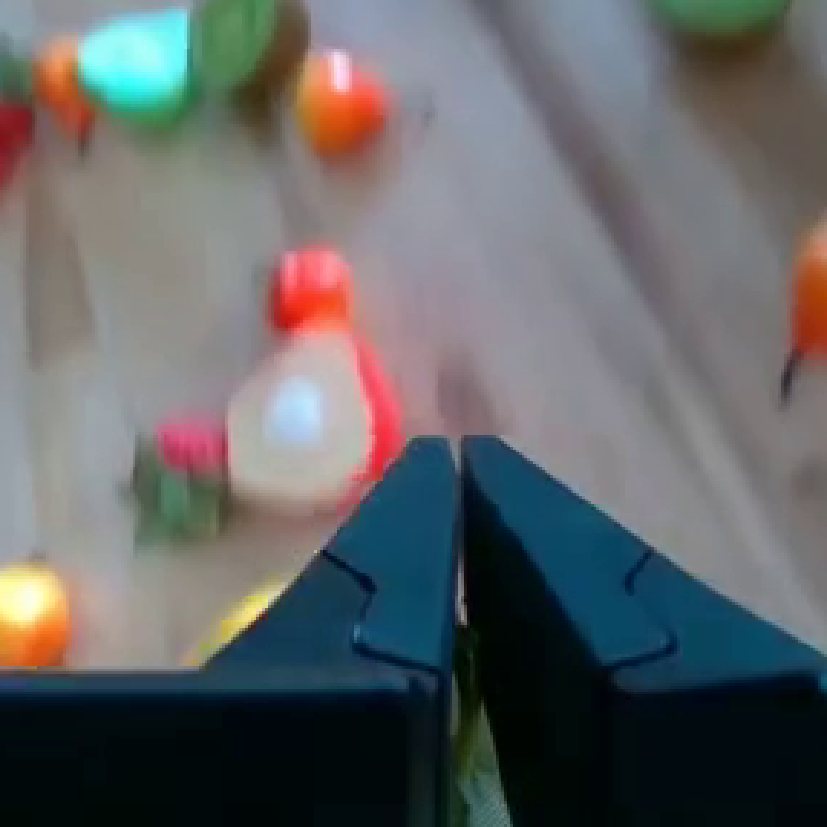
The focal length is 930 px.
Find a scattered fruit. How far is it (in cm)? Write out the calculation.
Position in the image: (344, 102)
Edge pixels: (344, 53), (344, 154)
Size in pixels = 154 - 53 = 101 px
Real size: about 3.6 cm
Distance from the camera = focal length * real size / size in pixels = 930 * 3.6 / 101 = 33.1 cm
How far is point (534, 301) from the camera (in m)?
0.304
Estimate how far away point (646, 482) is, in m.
0.271
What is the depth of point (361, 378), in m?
0.279
